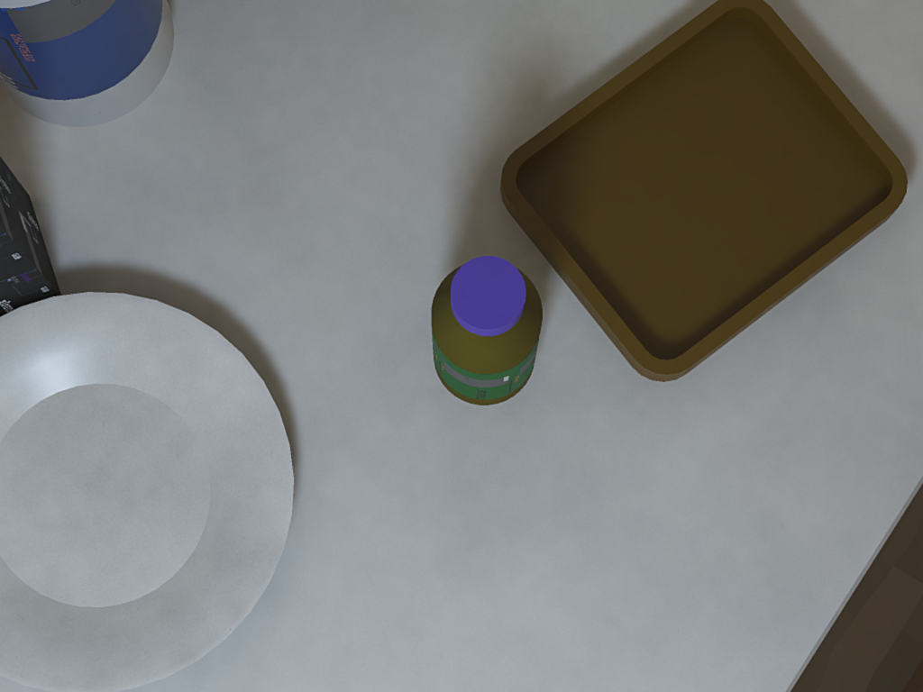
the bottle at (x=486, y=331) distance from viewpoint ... 833mm.
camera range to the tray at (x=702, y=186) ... 971mm.
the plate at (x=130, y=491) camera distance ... 942mm.
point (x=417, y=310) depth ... 962mm.
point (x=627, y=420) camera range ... 952mm.
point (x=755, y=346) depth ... 959mm.
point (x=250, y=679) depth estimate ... 929mm.
